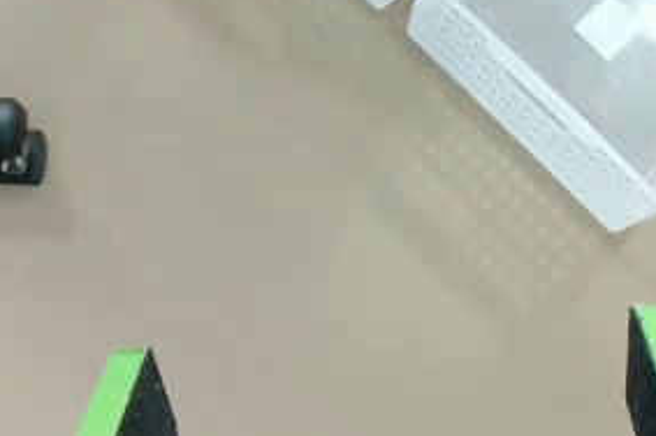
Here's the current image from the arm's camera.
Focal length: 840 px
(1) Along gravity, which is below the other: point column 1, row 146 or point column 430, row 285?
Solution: Point column 430, row 285.
